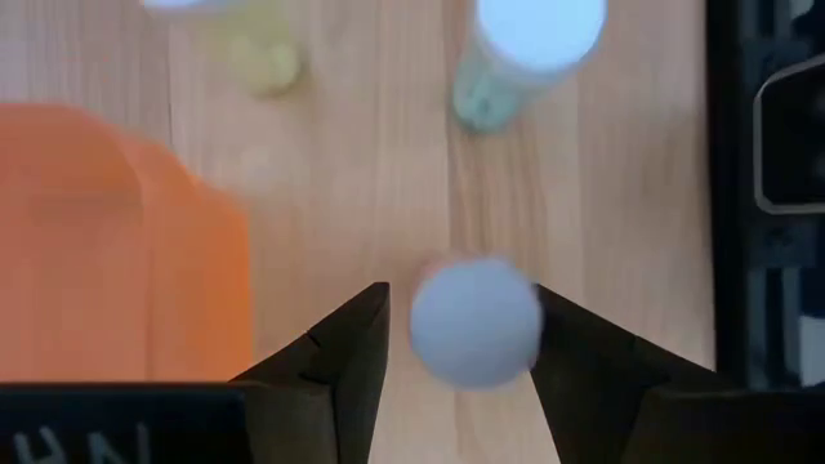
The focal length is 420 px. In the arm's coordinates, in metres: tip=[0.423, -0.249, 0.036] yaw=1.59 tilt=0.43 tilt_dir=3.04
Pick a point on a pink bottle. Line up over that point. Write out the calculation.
Pink bottle: at (476, 324)
Where the gripper would land: (454, 309)
Offset right in the image ≈ 0.001 m
Offset up in the image ≈ -0.001 m
Image right, in the arm's axes = (cos(yaw), sin(yaw)) = (cos(1.59), sin(1.59)) = (-0.019, 1.000)
Image up, in the arm's axes = (-sin(yaw), cos(yaw)) = (-1.000, -0.019)
Move = offset right * image right + offset up * image up = 0.001 * (-0.019, 1.000) + (-0.001) * (-1.000, -0.019) = (0.001, 0.001) m
Goal = tip + move = (0.423, -0.249) + (0.001, 0.001) = (0.424, -0.248) m
Length of the move = sqrt(0.001^2 + 0.001^2) = 0.001 m
Lined up to begin with (within 0.02 m)? 0.001 < 0.02, so yes
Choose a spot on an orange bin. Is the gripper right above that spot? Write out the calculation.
Orange bin: at (117, 245)
Where the gripper would land: (454, 309)
Offset right in the image ≈ -0.112 m
Offset up in the image ≈ 0.019 m
Image right, in the arm's axes = (cos(yaw), sin(yaw)) = (cos(1.59), sin(1.59)) = (-0.019, 1.000)
Image up, in the arm's axes = (-sin(yaw), cos(yaw)) = (-1.000, -0.019)
Move = offset right * image right + offset up * image up = -0.112 * (-0.019, 1.000) + 0.019 * (-1.000, -0.019) = (-0.017, -0.112) m
Goal = tip + move = (0.423, -0.249) + (-0.017, -0.112) = (0.406, -0.361) m
Length of the move = sqrt((-0.017)^2 + (-0.112)^2) = 0.113 m
Lined up (within 0.02 m)? 0.113 >= 0.02, so no
